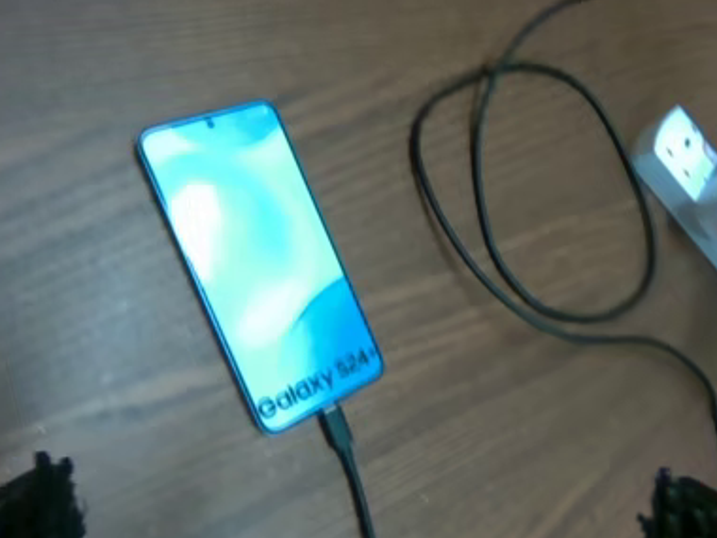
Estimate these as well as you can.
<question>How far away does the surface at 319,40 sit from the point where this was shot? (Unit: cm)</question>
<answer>Its depth is about 35.5 centimetres.</answer>
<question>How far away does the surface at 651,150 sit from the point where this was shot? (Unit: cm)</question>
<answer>Its depth is about 44.5 centimetres.</answer>
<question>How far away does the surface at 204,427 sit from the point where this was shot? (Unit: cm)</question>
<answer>Its depth is about 28.7 centimetres.</answer>
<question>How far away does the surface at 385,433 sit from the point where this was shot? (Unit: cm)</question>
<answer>Its depth is about 33.0 centimetres.</answer>
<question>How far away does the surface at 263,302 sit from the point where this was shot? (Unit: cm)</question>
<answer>Its depth is about 30.3 centimetres.</answer>
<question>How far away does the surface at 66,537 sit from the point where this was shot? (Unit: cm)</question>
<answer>Its depth is about 9.2 centimetres.</answer>
